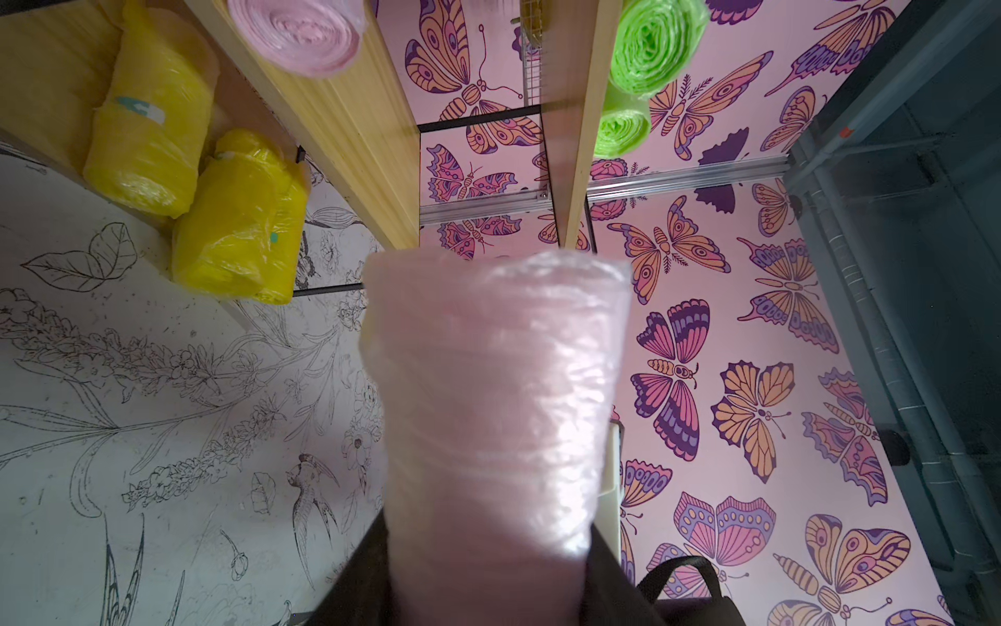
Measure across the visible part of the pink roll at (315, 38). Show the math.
True span ≈ 5.2 cm
Opposite edges: (244, 38), (360, 38)
Span in the image = 360 - 244 = 116 px
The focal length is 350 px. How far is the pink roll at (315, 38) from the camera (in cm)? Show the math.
Distance from the camera = focal length · true span / span in the image = 350 · 5.2 / 116 = 15.7 cm
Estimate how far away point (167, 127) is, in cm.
24.5
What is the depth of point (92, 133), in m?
0.238
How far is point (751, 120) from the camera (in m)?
0.731
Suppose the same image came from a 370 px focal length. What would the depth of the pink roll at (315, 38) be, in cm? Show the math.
Distance from the camera = focal length · true span / span in the image = 370 · 5.2 / 116 = 16.6 cm
